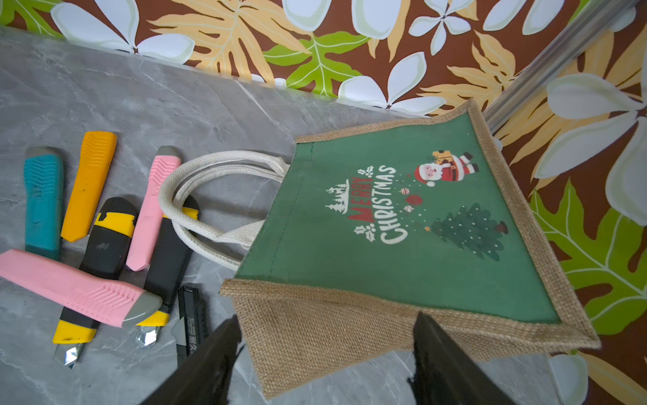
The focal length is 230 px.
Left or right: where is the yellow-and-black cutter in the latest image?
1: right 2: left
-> 2
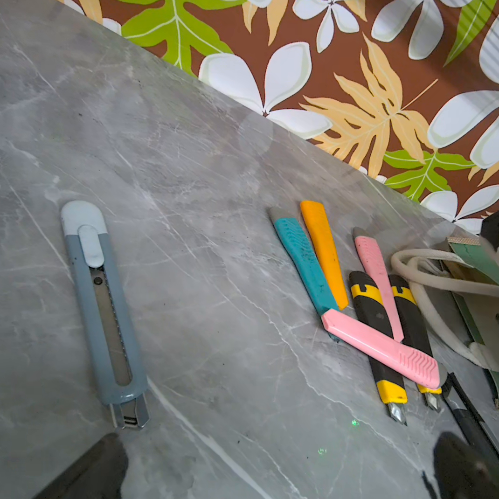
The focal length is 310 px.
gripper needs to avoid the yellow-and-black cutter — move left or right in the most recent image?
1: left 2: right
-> 1
